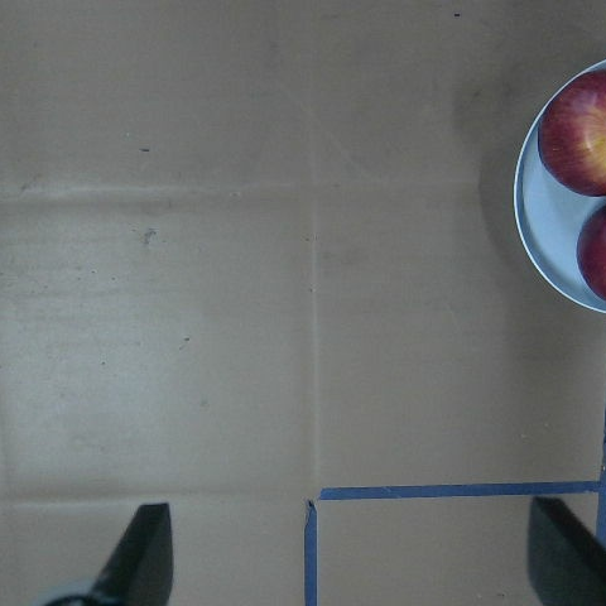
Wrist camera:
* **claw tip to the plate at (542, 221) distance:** 0.330 m
